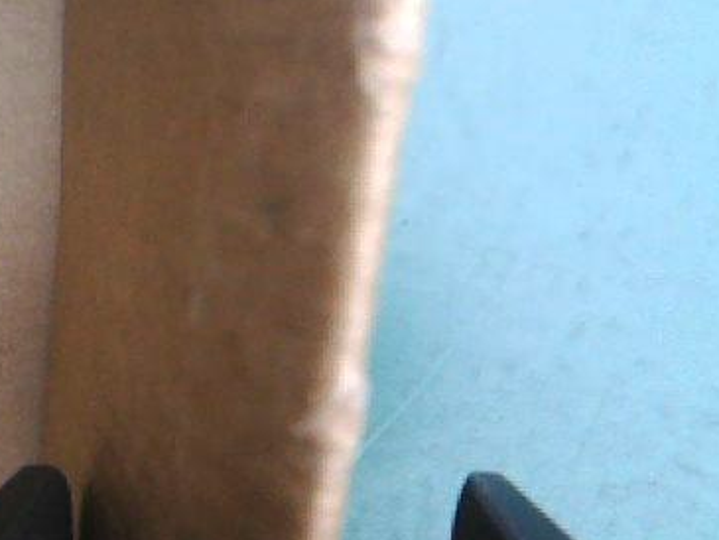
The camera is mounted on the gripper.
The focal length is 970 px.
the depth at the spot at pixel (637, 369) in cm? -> Depth: 18.5 centimetres.
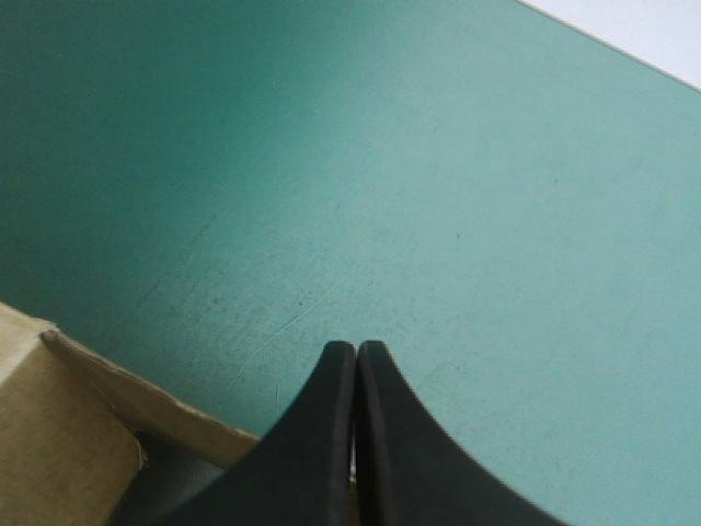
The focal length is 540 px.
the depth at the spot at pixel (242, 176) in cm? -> Depth: 36.4 centimetres.
